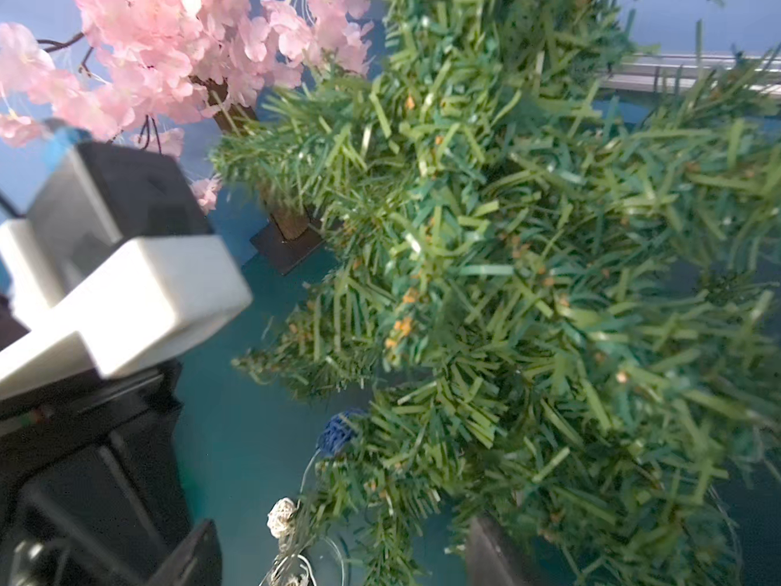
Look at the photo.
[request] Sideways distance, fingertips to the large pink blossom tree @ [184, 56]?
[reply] 154 mm left
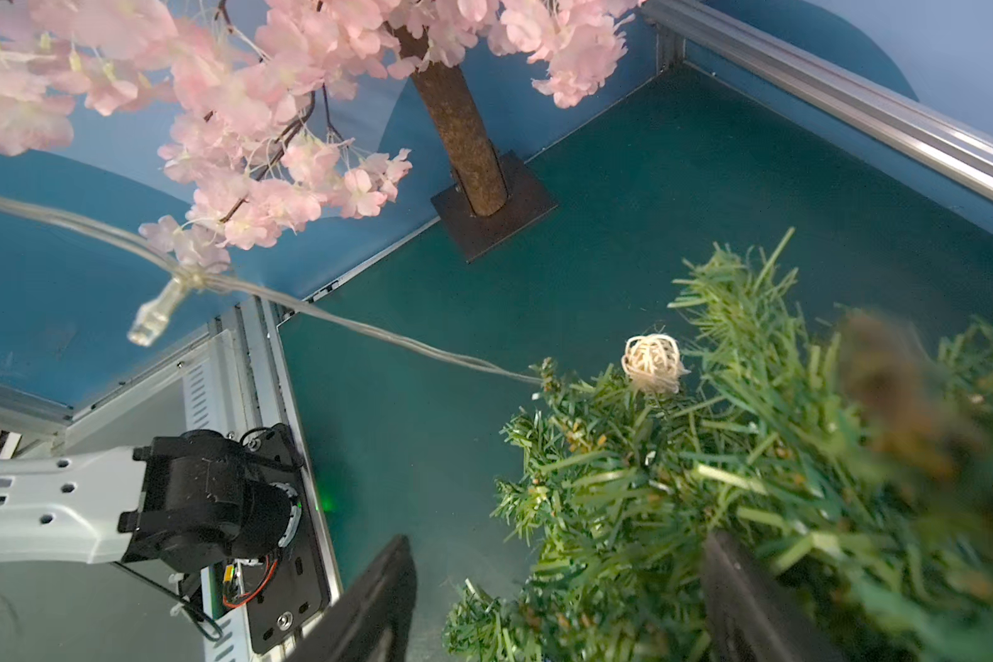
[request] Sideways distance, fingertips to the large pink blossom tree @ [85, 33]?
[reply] 237 mm left
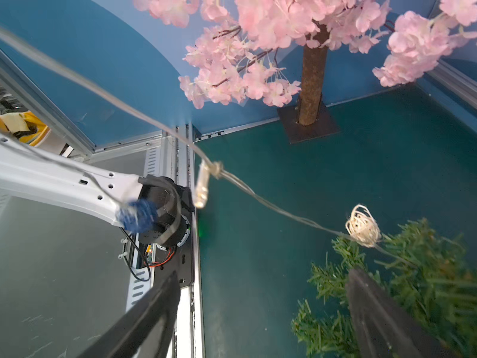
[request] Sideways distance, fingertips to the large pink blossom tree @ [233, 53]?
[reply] 47 mm left
